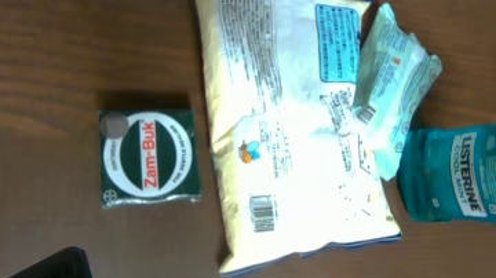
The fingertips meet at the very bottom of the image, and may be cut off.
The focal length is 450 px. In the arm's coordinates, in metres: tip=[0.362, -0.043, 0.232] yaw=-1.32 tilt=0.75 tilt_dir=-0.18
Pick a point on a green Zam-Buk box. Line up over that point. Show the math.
Green Zam-Buk box: at (149, 136)
Going straight down, the gripper lands at: (176, 228)
Error right in the image ≈ -0.023 m
Error up in the image ≈ 0.060 m
Image right, in the arm's axes = (cos(yaw), sin(yaw)) = (cos(-1.32), sin(-1.32)) = (0.248, -0.969)
Image up, in the arm's axes = (-sin(yaw), cos(yaw)) = (0.969, 0.248)
Move = error right * image right + error up * image up = -0.023 * (0.248, -0.969) + 0.060 * (0.969, 0.248) = (0.052, 0.037) m
Target = tip + move = (0.362, -0.043) + (0.052, 0.037) = (0.414, -0.006) m
Length of the move = sqrt(0.052^2 + 0.037^2) = 0.064 m
Lined up to begin with (within 0.02 m)? 0.064 >= 0.02, so no
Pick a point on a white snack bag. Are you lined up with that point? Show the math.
White snack bag: at (295, 171)
Going straight down, the gripper lands at: (176, 228)
Error right in the image ≈ 0.072 m
Error up in the image ≈ 0.040 m
Image right, in the arm's axes = (cos(yaw), sin(yaw)) = (cos(-1.32), sin(-1.32)) = (0.248, -0.969)
Image up, in the arm's axes = (-sin(yaw), cos(yaw)) = (0.969, 0.248)
Move = error right * image right + error up * image up = 0.072 * (0.248, -0.969) + 0.040 * (0.969, 0.248) = (0.057, -0.060) m
Target = tip + move = (0.362, -0.043) + (0.057, -0.060) = (0.419, -0.103) m
Length of the move = sqrt(0.057^2 + (-0.060)^2) = 0.083 m
Lined up (within 0.02 m)? 0.083 >= 0.02, so no
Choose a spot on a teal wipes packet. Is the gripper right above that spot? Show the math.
Teal wipes packet: at (400, 69)
Going straight down, the gripper lands at: (176, 228)
Error right in the image ≈ 0.163 m
Error up in the image ≈ 0.125 m
Image right, in the arm's axes = (cos(yaw), sin(yaw)) = (cos(-1.32), sin(-1.32)) = (0.248, -0.969)
Image up, in the arm's axes = (-sin(yaw), cos(yaw)) = (0.969, 0.248)
Move = error right * image right + error up * image up = 0.163 * (0.248, -0.969) + 0.125 * (0.969, 0.248) = (0.162, -0.127) m
Target = tip + move = (0.362, -0.043) + (0.162, -0.127) = (0.524, -0.170) m
Length of the move = sqrt(0.162^2 + (-0.127)^2) = 0.206 m
Lined up (within 0.02 m)? 0.206 >= 0.02, so no
